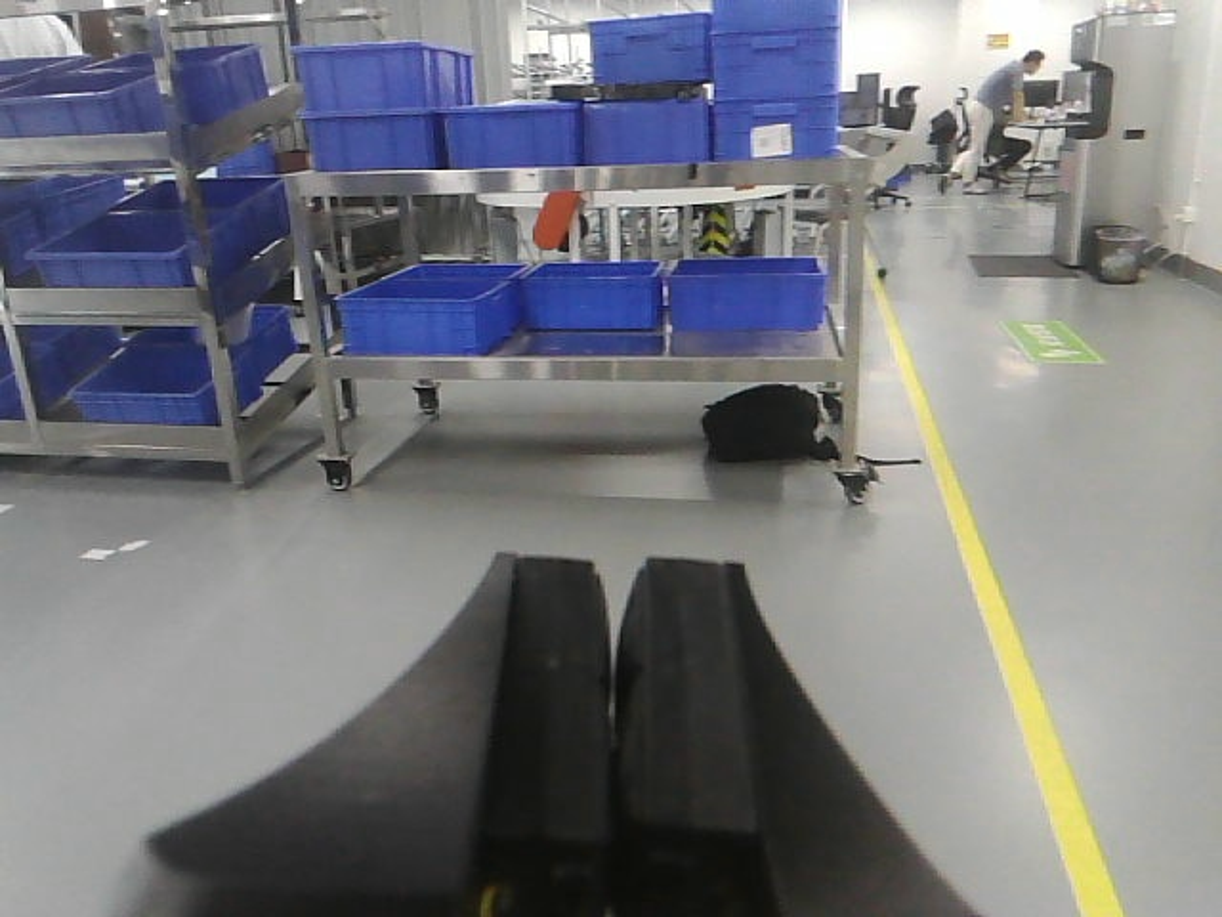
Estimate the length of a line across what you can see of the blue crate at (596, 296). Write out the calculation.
Real span ≈ 39.4 cm
Edge pixels: (524, 296), (661, 296)
Span in the image = 661 − 524 = 137 px
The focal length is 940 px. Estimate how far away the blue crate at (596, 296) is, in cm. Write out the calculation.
Distance from the camera = focal length × real span ÷ span in the image = 940 × 39.4 ÷ 137 = 270.3 cm
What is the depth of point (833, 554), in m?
2.100
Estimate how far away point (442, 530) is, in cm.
228.1
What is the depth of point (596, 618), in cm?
9.9
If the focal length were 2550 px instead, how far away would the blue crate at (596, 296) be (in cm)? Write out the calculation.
Distance from the camera = focal length × real span ÷ span in the image = 2550 × 39.4 ÷ 137 = 733.4 cm
